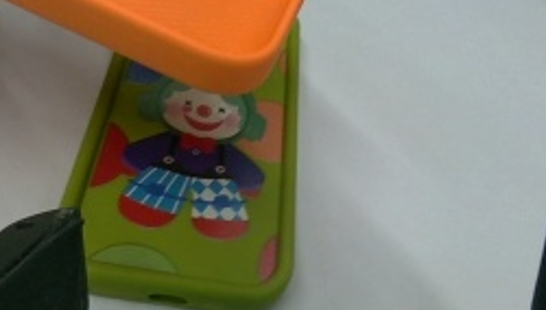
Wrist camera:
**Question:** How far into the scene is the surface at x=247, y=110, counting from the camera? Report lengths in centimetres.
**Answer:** Approximately 18.8 cm.

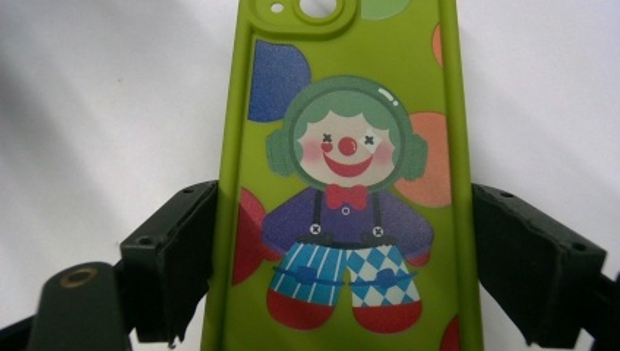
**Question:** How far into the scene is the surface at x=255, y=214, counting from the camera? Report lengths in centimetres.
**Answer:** Approximately 8.0 cm.

